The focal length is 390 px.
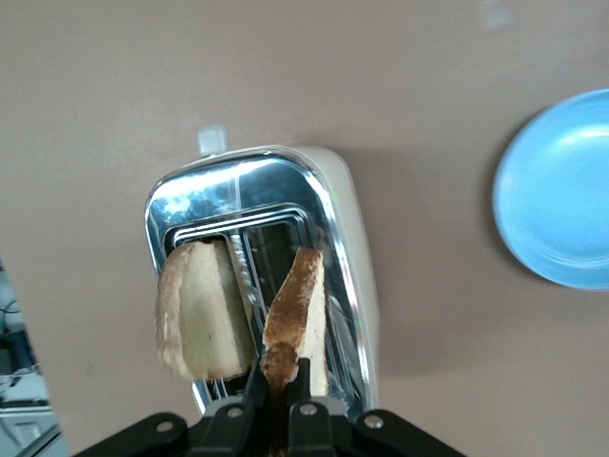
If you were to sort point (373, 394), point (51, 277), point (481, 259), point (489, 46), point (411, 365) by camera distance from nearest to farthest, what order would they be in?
point (373, 394) < point (489, 46) < point (481, 259) < point (411, 365) < point (51, 277)

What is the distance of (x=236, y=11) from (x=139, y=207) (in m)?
0.260

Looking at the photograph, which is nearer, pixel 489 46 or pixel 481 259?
pixel 489 46

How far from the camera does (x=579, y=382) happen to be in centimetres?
44.7

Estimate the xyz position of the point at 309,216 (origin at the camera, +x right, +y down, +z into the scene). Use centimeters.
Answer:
(0.4, -0.9, 27.8)

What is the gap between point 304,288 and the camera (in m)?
0.170

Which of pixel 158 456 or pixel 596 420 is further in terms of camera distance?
pixel 596 420

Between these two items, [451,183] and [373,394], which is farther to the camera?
[451,183]

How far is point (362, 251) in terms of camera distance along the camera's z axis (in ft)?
1.261

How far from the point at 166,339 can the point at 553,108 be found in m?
0.400

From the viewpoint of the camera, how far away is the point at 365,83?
0.422 metres

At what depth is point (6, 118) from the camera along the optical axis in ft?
1.668

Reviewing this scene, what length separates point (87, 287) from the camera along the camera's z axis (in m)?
0.542

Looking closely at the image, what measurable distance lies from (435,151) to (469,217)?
82mm

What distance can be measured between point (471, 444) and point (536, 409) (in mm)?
91

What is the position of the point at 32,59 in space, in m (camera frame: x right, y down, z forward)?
(-0.335, -0.209, 0.484)

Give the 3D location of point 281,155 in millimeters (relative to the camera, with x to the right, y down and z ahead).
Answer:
(-16, -51, 274)

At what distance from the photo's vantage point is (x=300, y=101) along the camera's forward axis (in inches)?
17.25

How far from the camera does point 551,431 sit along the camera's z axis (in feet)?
1.527

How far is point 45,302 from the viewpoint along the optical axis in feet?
1.843

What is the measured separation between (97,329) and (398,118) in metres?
0.493

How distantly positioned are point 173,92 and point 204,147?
0.074 meters

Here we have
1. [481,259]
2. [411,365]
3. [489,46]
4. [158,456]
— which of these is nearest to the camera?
[158,456]
